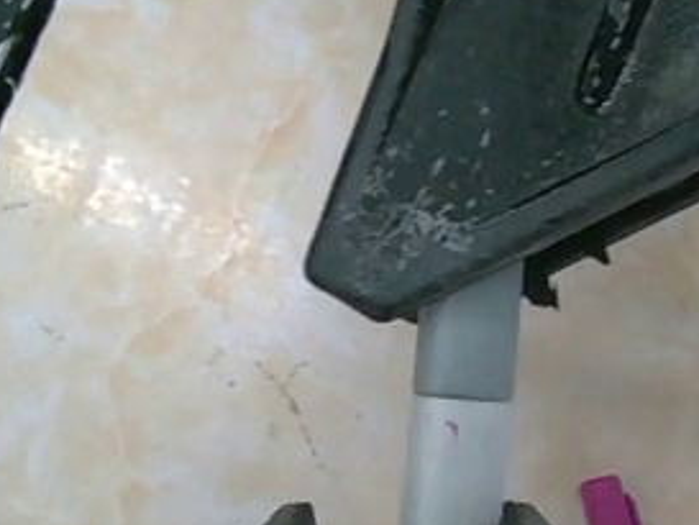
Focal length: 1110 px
The surface at (369, 311) vs the surface at (11, 462), which is nearer the lens?
Answer: the surface at (369, 311)
Estimate the distance from the camera to the surface at (380, 90). A rough figure will do.
Answer: 5 inches
How far is the surface at (229, 44) from where the picture was taken? A rough figure will do.
Answer: 12 inches
At what distance from the camera does the surface at (387, 477) appear? A rough figure will do.
Answer: 11 inches
distance camera the surface at (444, 19)
A rough figure will do.
Answer: 5 inches
